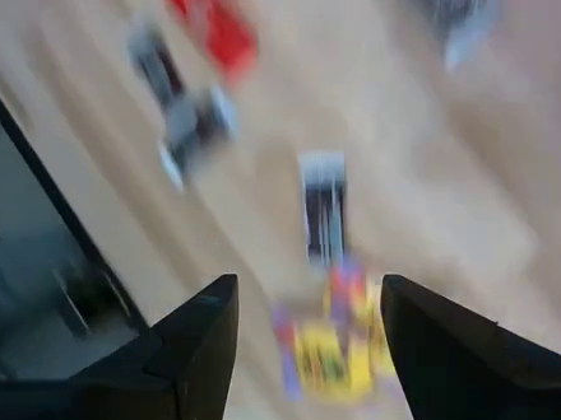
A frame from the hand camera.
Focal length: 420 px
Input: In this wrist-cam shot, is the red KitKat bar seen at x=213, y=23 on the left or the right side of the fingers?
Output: left
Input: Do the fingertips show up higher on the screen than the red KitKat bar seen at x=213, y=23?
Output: no
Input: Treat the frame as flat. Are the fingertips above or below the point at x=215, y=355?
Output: above
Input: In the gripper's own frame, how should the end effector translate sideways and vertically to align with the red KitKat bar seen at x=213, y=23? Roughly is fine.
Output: left: 6 cm; up: 9 cm
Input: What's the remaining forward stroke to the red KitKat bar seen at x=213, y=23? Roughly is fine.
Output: roughly 22 cm
